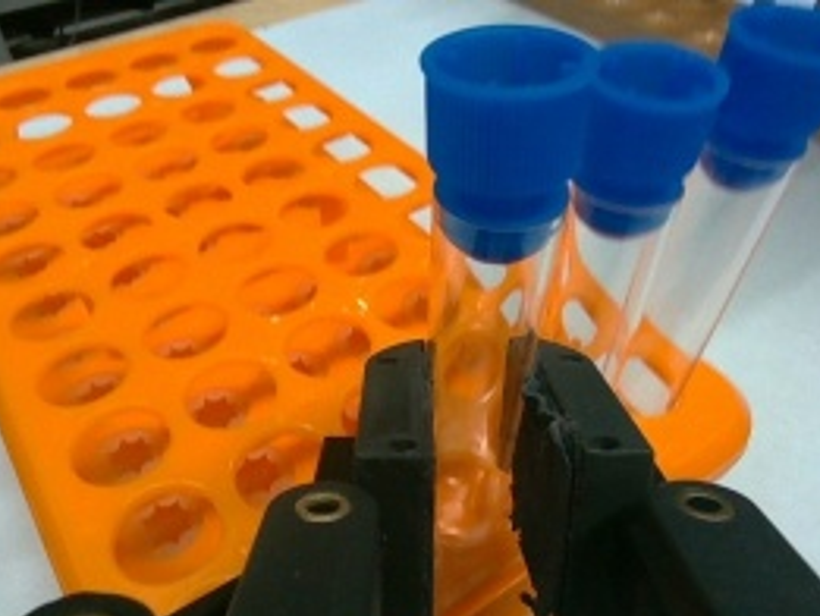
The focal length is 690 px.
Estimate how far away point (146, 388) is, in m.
0.137
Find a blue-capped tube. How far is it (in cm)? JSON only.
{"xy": [790, 55], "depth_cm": 7.9}
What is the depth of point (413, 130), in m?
0.298
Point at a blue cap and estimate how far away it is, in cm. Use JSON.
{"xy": [507, 70], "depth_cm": 5.5}
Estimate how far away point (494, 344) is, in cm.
7.3
